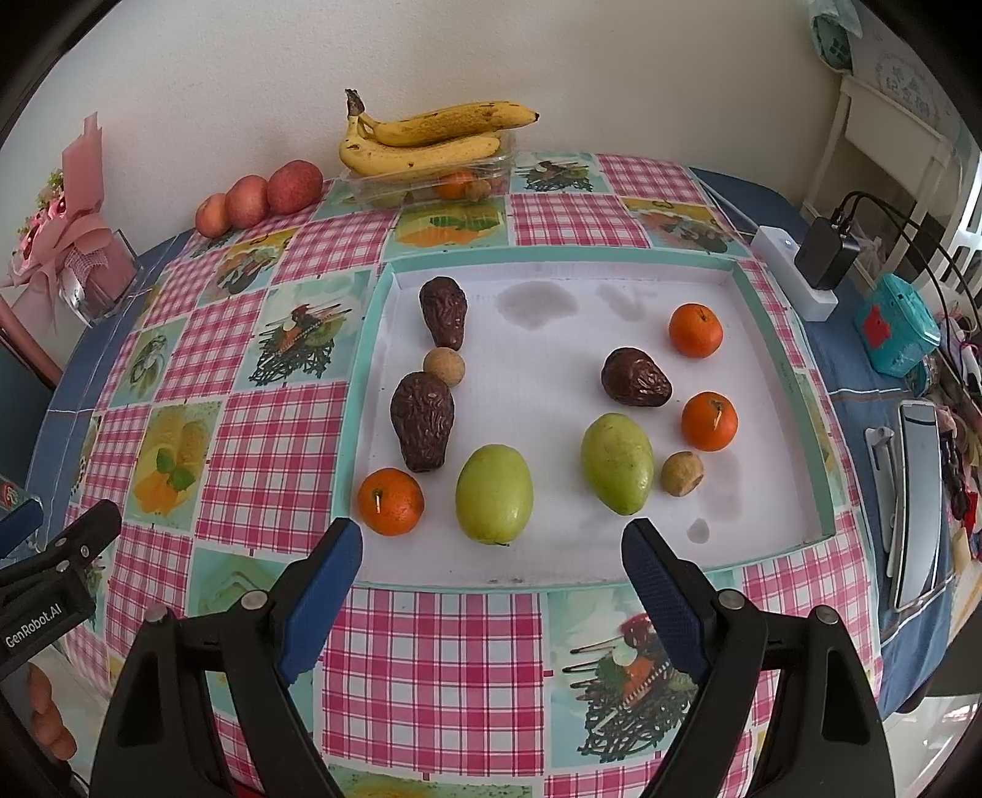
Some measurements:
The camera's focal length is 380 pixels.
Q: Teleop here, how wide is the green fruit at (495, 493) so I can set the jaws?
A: 3.9 centimetres
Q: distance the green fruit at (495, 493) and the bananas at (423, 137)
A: 37.9 centimetres
